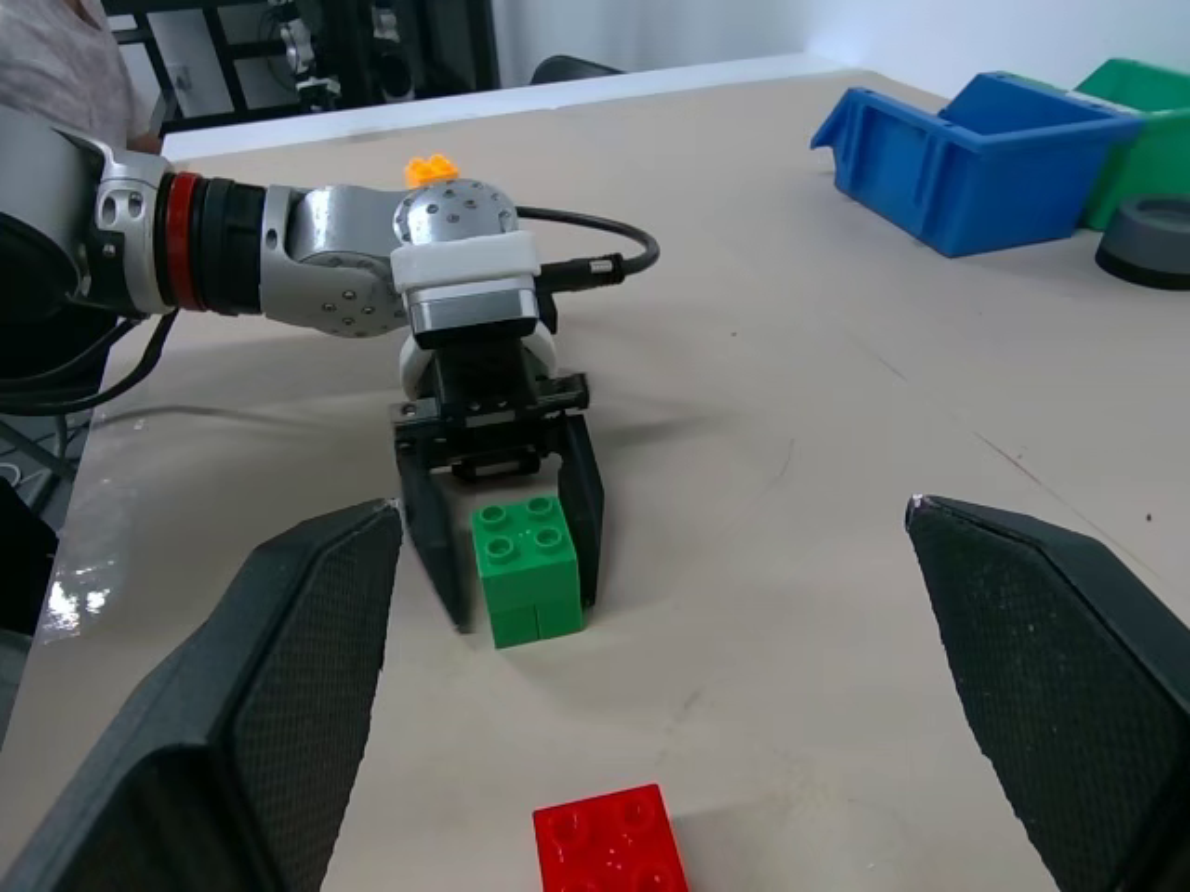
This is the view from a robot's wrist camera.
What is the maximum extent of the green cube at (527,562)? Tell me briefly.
4.8 cm, roughly.

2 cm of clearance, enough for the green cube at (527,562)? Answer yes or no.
no

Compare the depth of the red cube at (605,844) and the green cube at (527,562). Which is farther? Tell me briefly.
The green cube is further away.

